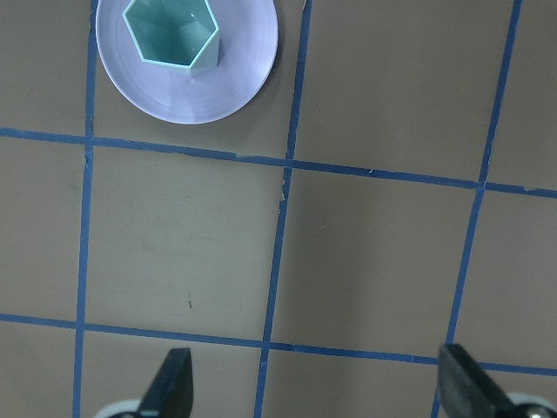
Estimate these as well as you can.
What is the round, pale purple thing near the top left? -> A plate
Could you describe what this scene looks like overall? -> A flat grey-brown surface is divided into a grid by dark blue lines. Near the top left, a pale lilac plate holds a green hexagonal cup-like object, and both are partly cut off by the edge of the photo. Dark gripper fingers with pale parts poke in along the bottom edge.
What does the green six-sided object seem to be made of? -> Plastic, by the look of it
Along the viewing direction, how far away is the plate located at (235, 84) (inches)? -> About 18.5 inches
